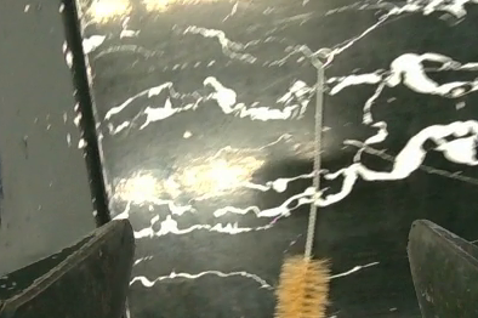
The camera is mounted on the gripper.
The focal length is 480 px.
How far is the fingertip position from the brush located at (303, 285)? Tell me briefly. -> Something like 121 mm.
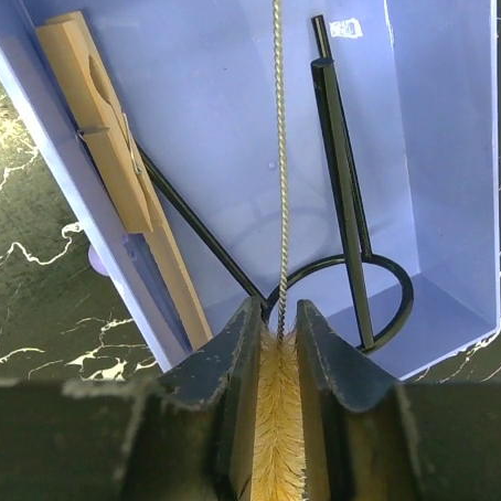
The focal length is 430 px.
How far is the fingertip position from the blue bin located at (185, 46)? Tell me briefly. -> Something like 122 mm.
